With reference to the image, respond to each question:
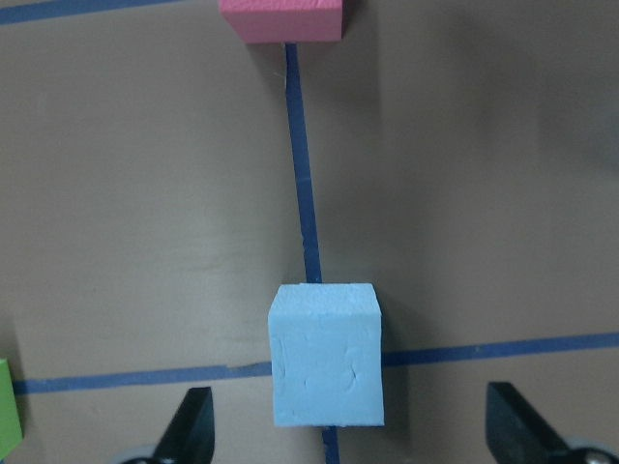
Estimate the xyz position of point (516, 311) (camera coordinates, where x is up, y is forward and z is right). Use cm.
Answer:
(-4.9, 28.3, 12.9)

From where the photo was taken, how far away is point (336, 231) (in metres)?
0.280

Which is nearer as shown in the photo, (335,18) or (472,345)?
(335,18)

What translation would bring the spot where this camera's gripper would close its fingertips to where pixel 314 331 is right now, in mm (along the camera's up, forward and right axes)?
(7, 70, -11)

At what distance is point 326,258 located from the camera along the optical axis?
0.929ft

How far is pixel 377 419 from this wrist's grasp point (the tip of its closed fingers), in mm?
88

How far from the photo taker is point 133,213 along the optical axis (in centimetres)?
28.4

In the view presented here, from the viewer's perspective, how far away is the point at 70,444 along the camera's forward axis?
1.022ft

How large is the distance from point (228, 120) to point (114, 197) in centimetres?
8.8

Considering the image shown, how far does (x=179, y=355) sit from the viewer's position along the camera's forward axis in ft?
0.977

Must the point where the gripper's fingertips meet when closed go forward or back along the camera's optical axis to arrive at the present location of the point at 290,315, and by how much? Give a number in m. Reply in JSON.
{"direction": "forward", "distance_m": 0.070}

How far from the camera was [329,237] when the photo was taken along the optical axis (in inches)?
11.07

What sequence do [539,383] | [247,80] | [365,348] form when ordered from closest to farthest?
[365,348] → [247,80] → [539,383]

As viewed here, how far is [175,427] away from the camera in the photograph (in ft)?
0.391

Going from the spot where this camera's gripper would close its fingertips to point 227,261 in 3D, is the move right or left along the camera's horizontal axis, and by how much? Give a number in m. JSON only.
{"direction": "left", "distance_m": 0.066}

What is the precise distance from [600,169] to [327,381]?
0.670 ft

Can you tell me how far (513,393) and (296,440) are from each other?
0.205 metres

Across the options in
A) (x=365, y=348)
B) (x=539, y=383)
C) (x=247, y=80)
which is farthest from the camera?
(x=539, y=383)

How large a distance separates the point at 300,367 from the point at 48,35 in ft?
0.808

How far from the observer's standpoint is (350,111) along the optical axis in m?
0.270

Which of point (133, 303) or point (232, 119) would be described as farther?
point (133, 303)

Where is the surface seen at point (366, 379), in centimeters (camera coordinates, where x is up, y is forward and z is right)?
(-7.6, 23.4, 2.8)

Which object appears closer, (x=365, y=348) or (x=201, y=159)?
(x=365, y=348)

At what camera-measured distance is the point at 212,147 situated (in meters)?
0.276

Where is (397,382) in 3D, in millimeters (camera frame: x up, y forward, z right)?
(-98, 294, 56)

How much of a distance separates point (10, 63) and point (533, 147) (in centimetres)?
32.2

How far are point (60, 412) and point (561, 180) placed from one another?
0.361 meters
